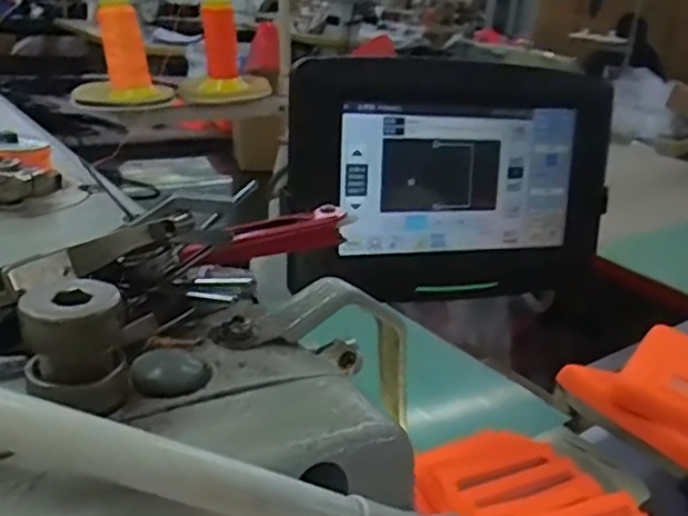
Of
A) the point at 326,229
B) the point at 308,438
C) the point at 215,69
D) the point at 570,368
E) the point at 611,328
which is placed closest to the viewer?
the point at 308,438

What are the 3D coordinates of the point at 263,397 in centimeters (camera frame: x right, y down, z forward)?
(-1.6, 2.7, 13.9)

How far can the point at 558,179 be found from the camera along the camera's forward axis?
0.419 meters

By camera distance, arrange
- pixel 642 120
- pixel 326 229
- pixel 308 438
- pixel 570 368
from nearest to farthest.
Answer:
pixel 308 438 → pixel 326 229 → pixel 570 368 → pixel 642 120

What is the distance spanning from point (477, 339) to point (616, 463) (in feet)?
1.572

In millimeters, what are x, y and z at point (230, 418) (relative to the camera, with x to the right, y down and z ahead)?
(-21, 30, 131)

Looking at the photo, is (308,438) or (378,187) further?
(378,187)

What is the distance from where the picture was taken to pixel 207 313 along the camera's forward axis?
0.163 meters

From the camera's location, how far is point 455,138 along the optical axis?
40.2 centimetres

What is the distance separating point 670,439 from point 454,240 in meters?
0.359

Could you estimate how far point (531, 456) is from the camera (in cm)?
48.8

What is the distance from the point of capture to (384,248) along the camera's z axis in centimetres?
40.0

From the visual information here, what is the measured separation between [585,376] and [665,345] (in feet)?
0.403

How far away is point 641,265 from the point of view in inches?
81.13

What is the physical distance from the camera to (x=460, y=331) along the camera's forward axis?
1.195 m

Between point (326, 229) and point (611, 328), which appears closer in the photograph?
point (326, 229)

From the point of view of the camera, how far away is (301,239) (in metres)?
0.197

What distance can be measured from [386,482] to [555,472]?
38.3cm

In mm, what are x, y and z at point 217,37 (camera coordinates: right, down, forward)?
(-161, -281, 897)

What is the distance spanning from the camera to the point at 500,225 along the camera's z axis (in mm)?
417

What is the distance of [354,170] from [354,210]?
22mm

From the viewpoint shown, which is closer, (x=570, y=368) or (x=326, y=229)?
(x=326, y=229)

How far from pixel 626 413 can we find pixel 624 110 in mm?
1544
